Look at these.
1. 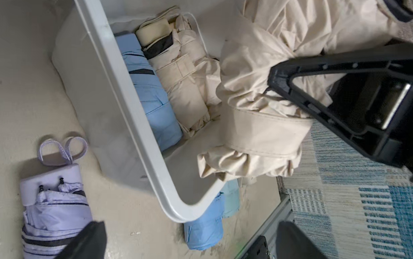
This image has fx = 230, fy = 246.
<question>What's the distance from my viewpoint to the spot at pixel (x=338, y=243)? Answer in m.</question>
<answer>0.668 metres</answer>
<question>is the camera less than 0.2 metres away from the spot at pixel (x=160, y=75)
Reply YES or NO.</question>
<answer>NO</answer>
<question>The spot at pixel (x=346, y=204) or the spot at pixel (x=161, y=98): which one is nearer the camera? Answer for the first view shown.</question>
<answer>the spot at pixel (x=161, y=98)</answer>
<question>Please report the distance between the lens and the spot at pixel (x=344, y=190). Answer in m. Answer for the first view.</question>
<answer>0.643 metres</answer>
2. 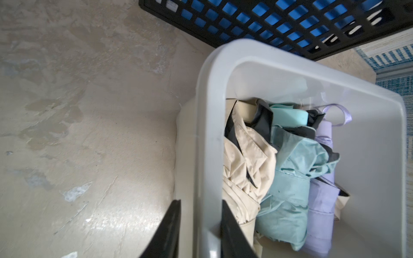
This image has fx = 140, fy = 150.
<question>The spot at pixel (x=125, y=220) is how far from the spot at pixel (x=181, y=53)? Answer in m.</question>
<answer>0.227 metres</answer>
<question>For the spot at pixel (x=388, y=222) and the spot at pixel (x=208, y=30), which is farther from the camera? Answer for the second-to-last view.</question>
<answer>the spot at pixel (x=388, y=222)</answer>
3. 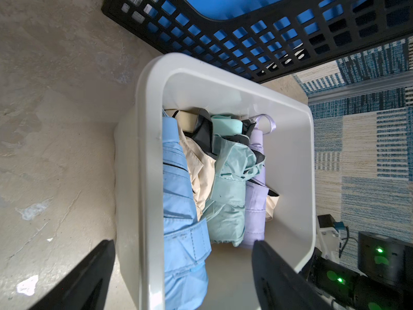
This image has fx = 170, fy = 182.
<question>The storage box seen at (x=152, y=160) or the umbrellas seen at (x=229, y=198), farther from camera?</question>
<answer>the umbrellas</answer>
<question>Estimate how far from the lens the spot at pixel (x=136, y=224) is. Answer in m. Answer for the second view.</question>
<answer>0.188 metres</answer>
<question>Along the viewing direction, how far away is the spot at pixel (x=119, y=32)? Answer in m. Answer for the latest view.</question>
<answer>0.218 metres</answer>
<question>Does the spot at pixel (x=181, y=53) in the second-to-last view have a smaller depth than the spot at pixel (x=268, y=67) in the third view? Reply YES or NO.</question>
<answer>YES</answer>
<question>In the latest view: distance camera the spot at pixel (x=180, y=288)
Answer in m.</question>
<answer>0.138 metres</answer>
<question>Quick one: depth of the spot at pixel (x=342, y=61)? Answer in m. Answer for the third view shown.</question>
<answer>0.606 metres</answer>
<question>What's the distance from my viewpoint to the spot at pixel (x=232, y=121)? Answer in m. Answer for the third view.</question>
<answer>0.233 metres</answer>
